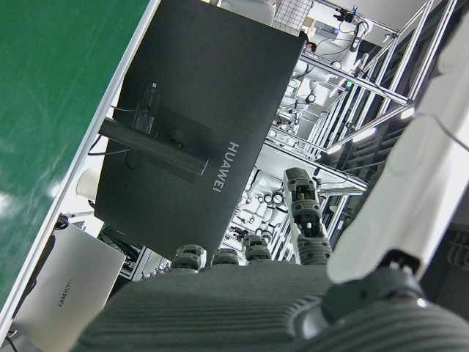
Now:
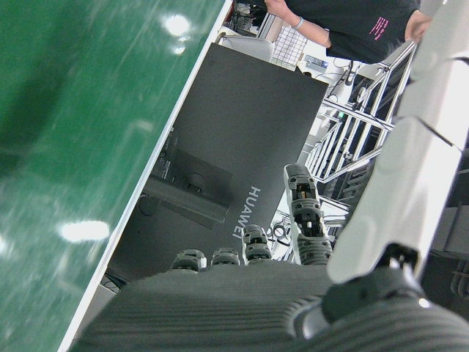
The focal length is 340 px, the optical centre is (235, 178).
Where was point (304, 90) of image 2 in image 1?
[280, 48]
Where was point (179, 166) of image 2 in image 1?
[161, 122]
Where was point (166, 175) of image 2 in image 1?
[150, 131]
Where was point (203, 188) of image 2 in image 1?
[185, 144]
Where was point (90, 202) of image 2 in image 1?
[42, 127]
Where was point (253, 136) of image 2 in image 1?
[233, 92]
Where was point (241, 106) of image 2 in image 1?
[221, 62]
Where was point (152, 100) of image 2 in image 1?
[99, 38]
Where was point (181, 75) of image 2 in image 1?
[131, 17]
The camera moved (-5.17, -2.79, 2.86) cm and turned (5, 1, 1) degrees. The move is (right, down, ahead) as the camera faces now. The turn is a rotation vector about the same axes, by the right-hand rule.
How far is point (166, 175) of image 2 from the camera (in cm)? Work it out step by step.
Match in image 1: (150, 131)
Lens distortion: small
Corrected for the turn = (150, 131) rotated by (-5, -1, -1) degrees = (144, 162)
Disparity in x = 144 - 166 = -22 px
Pixels from centre = 144 - 235 = -91 px
Depth = (focal length * move right - pixels from centre * move ahead) / disparity = (340 * (-5.17) - (-91) * 2.86) / (-22) = (-1757.8 - (-260.26)) / (-22) = -1497.54 / (-22) = 68.1 cm
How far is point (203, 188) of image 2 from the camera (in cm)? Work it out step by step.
Match in image 1: (185, 144)
Lens distortion: small
Corrected for the turn = (185, 144) rotated by (-5, -1, -1) degrees = (179, 175)
Disparity in x = 179 - 203 = -24 px
Pixels from centre = 179 - 235 = -56 px
Depth = (focal length * move right - pixels from centre * move ahead) / disparity = (340 * (-5.17) - (-56) * 2.86) / (-24) = (-1757.8 - (-160.16)) / (-24) = -1597.64 / (-24) = 66.6 cm
